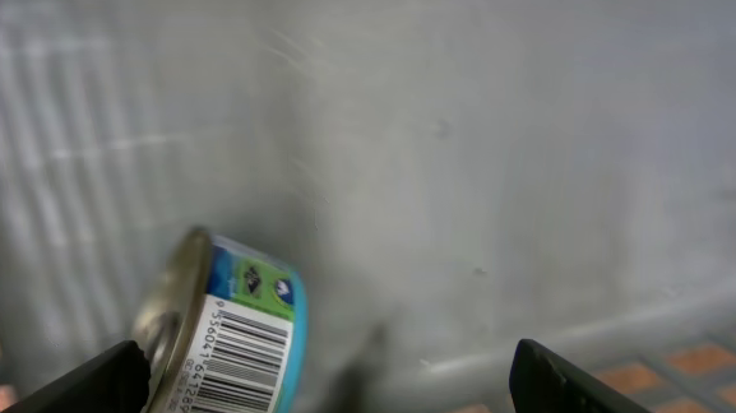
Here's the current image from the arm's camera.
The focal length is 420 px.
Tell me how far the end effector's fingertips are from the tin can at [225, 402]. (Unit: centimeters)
2.5 cm
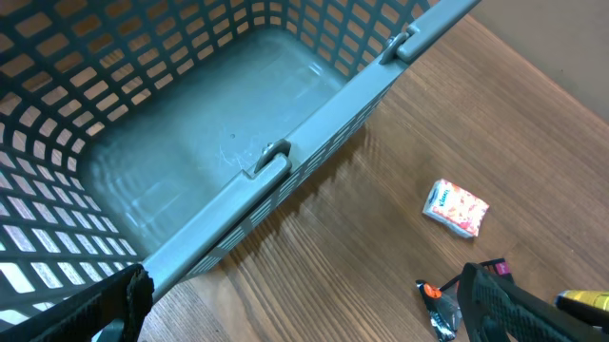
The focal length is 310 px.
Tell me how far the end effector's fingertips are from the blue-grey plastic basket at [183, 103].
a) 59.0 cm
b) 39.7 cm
b) 39.7 cm
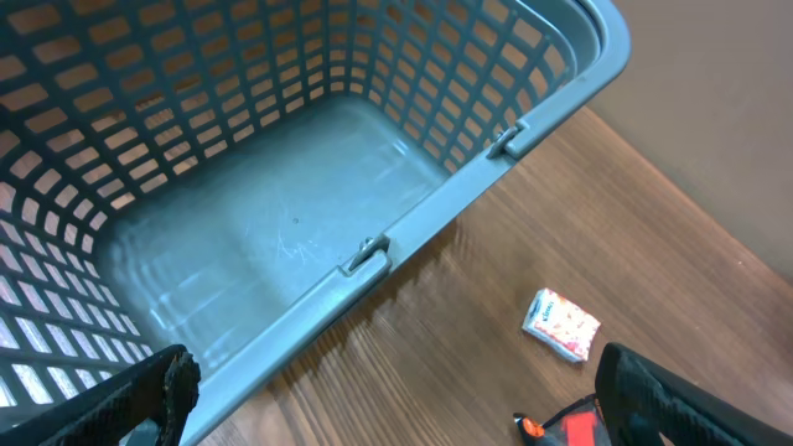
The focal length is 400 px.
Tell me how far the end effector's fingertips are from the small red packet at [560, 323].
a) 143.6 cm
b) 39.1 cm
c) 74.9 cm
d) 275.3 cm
b) 39.1 cm
